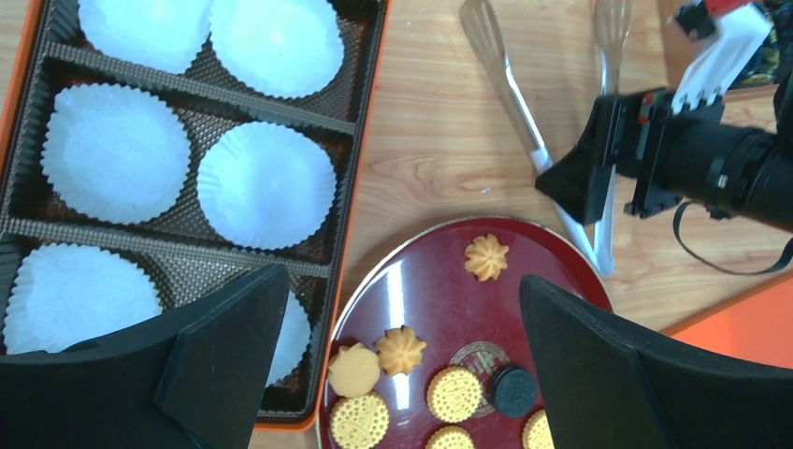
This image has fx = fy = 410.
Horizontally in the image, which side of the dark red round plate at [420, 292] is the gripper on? left
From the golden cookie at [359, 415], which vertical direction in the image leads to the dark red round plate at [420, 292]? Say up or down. up
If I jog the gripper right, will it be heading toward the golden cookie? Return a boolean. false
